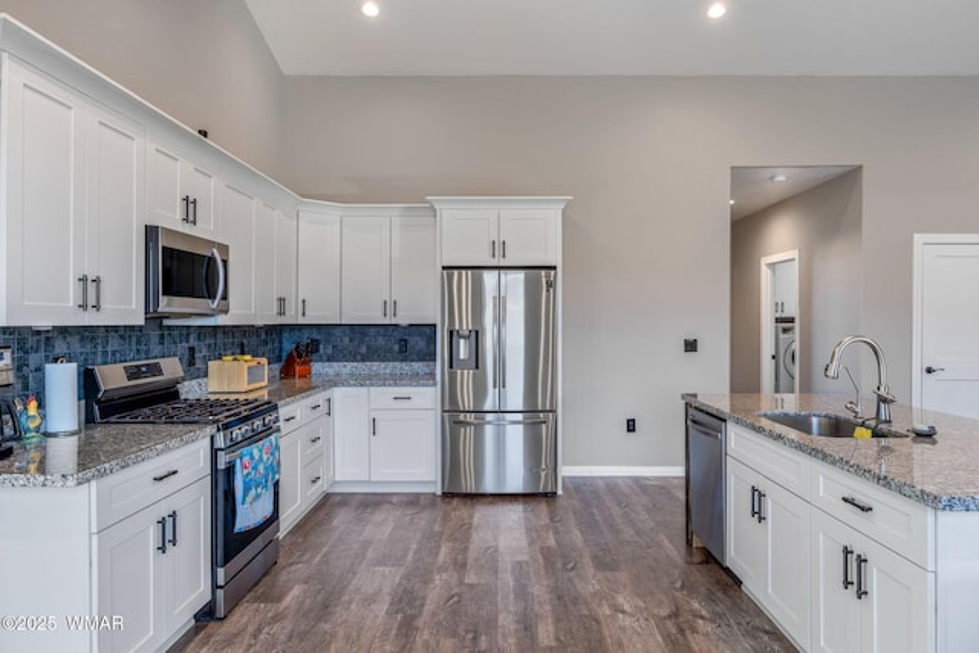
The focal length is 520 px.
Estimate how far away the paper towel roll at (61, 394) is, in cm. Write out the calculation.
Endpoints: (61, 361), (61, 435)
Physical size ≈ 29.5 cm
Apparent size = 435 − 361 = 74 px
Distance from the camera = focal length × physical size ÷ apparent size = 520 × 29.5 ÷ 74 = 207.3 cm
